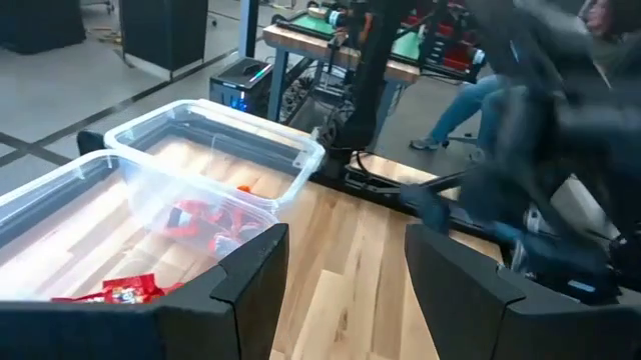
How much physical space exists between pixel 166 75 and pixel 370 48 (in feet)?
9.603

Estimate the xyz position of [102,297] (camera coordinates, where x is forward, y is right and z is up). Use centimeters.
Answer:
(36.9, -25.3, -13.2)

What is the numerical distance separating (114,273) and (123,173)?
135 mm

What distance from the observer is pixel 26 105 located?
6.946ft

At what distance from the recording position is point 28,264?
413mm

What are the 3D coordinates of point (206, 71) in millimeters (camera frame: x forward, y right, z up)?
(3157, -1134, 1091)

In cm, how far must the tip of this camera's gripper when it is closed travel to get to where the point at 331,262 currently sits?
42.4

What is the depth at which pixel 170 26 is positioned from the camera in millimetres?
2700

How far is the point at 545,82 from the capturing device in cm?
25.9

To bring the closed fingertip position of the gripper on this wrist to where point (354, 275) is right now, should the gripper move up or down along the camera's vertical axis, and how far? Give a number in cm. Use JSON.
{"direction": "down", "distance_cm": 12.6}

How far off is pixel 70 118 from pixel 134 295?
2.324 meters

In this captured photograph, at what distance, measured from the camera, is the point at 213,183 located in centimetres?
38.1

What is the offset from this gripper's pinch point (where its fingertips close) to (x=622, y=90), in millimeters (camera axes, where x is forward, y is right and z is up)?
(123, 207, 86)

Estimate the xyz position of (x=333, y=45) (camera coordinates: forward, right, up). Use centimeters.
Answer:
(154.4, 4.8, 65.7)

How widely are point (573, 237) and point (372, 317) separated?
28.0 cm

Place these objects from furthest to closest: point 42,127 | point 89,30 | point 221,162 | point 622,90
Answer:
1. point 89,30
2. point 42,127
3. point 221,162
4. point 622,90

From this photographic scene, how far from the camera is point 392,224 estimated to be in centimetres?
62.4

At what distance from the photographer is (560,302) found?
0.059m

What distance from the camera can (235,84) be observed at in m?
1.754

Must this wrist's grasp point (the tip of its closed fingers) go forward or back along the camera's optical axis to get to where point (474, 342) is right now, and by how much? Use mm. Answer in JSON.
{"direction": "back", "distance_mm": 41}

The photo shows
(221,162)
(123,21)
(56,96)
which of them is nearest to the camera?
(221,162)

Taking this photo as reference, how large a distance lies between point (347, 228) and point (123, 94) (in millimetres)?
2606

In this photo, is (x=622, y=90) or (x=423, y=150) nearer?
(x=622, y=90)

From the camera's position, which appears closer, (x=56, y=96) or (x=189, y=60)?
(x=56, y=96)

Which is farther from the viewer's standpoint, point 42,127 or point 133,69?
point 133,69

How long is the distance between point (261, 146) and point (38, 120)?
215.0 centimetres

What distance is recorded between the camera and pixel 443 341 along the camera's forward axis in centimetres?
8.2
